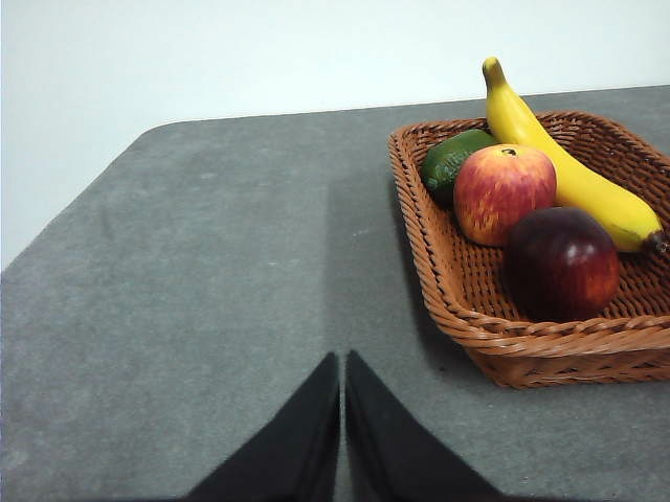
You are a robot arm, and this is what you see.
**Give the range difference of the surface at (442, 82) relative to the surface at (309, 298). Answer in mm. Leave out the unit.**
362

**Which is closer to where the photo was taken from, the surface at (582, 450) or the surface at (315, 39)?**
surface at (582, 450)

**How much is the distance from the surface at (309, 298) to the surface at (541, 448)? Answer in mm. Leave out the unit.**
171

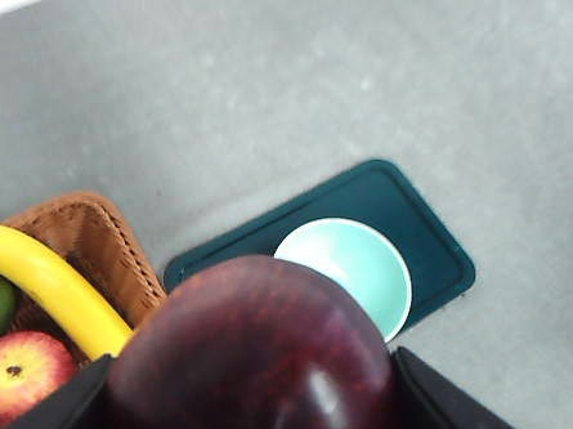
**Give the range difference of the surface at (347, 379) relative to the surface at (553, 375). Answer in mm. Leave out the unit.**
-447

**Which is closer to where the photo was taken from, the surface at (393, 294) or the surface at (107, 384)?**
surface at (107, 384)

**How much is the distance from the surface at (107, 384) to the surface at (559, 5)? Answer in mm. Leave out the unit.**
810

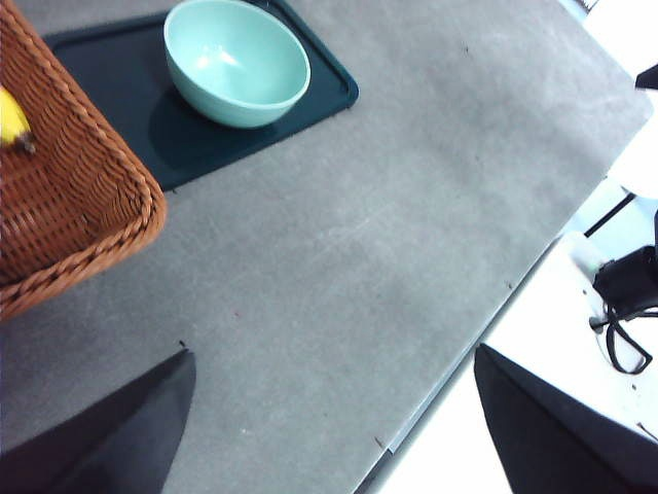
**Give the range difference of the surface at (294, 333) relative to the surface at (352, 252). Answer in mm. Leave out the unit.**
-56

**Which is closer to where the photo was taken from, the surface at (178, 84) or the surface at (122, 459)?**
surface at (122, 459)

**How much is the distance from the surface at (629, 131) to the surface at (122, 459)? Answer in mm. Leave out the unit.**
850

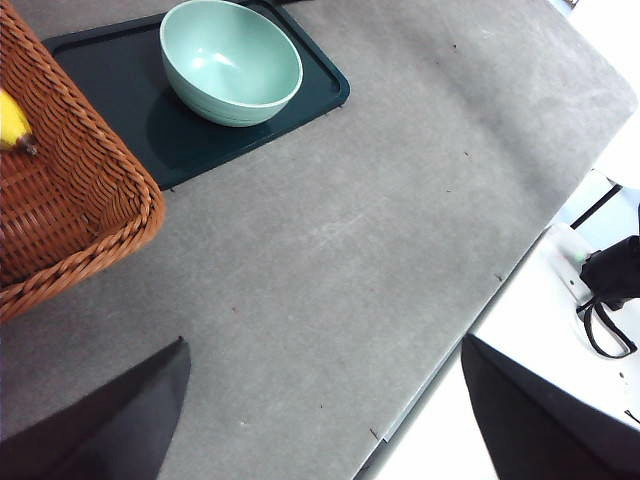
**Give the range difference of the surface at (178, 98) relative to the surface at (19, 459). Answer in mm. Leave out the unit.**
341

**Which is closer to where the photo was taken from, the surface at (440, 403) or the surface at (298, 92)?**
surface at (440, 403)

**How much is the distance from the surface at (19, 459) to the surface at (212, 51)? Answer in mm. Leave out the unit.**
428

